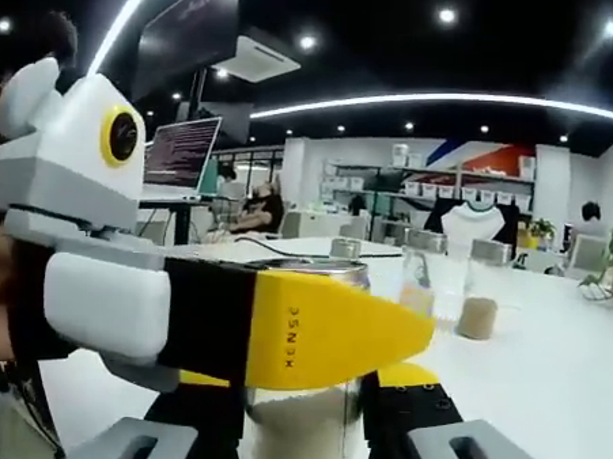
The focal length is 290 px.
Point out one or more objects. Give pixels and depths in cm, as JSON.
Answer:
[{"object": "bottle", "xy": [301, 428], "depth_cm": 8.4}]

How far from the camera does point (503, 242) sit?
937 mm

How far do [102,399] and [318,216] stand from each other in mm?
3631

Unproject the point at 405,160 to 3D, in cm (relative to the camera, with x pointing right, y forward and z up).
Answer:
(187.9, 509.9, 130.1)

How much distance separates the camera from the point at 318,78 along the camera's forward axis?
12.626 ft

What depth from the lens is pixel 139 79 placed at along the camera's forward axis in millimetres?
850

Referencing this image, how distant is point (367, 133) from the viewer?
17.858 ft

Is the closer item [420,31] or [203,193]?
[203,193]

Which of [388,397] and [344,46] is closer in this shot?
[388,397]

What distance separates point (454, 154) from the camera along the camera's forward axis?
4664 mm

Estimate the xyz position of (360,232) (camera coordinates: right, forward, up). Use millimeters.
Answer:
(855, 4462, -53)

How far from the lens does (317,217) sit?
3739mm

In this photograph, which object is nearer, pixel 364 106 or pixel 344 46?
pixel 344 46

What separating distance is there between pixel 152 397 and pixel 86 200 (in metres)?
0.144

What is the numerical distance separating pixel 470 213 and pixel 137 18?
11.672 feet

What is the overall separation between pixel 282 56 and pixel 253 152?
10.324ft

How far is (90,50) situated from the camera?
2527 millimetres

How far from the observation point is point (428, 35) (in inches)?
94.34
